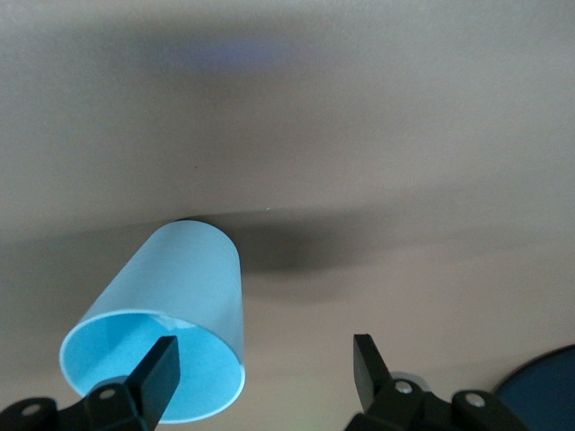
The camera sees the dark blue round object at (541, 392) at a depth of 26.0 cm.
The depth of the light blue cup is 15.4 cm.
